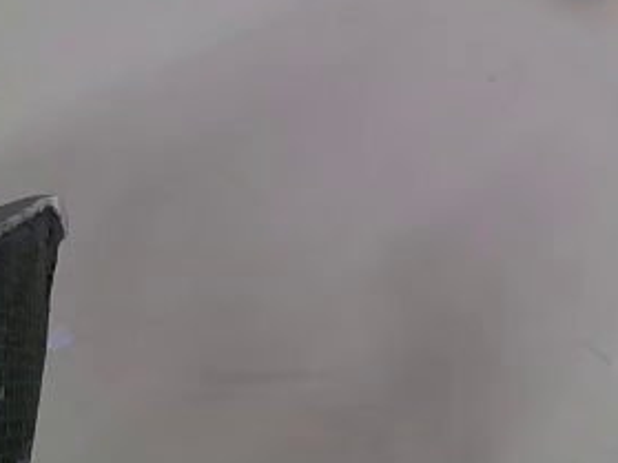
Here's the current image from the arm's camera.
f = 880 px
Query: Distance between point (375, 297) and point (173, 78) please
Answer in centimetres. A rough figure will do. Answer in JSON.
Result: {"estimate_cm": 6}
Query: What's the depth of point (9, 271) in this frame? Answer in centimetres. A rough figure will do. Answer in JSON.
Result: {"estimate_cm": 8}
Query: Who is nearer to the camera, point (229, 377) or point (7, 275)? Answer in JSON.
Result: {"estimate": "point (7, 275)"}
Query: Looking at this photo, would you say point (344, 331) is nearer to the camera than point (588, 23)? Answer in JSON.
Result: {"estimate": true}
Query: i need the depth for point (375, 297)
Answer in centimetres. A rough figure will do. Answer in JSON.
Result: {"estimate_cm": 17}
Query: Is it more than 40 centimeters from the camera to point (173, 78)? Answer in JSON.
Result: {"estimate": false}
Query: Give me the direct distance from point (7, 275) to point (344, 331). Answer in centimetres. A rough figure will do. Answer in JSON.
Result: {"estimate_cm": 10}
